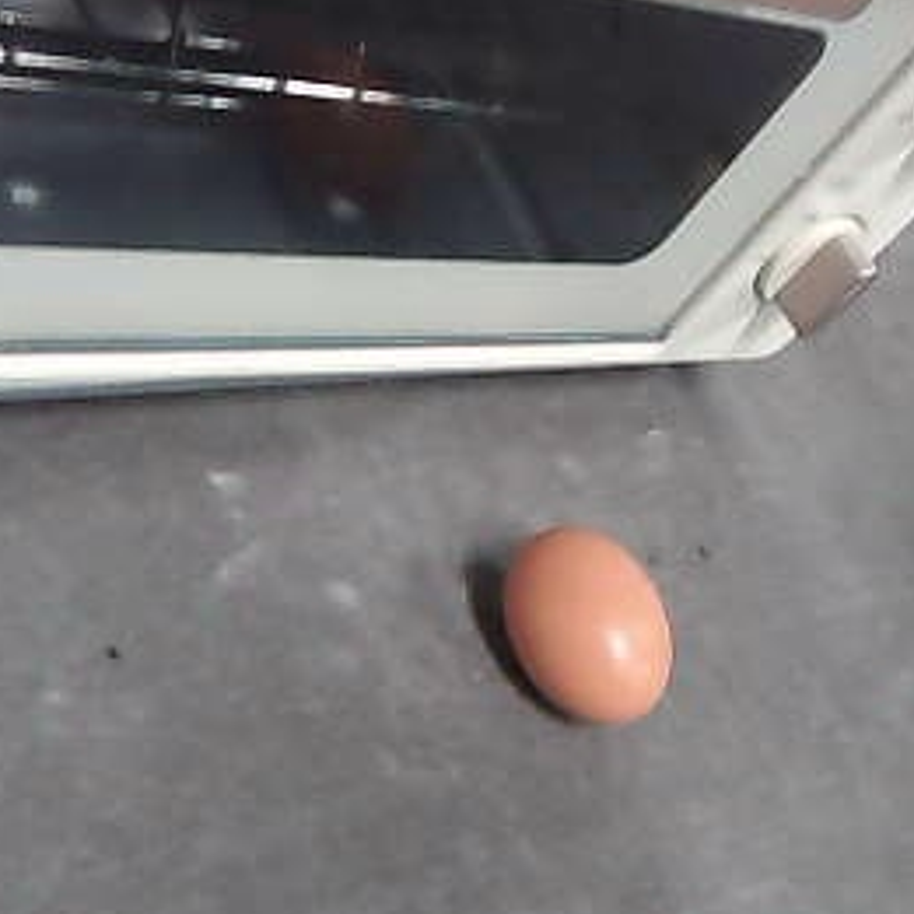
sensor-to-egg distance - 43.9 centimeters
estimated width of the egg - 4.8 centimeters
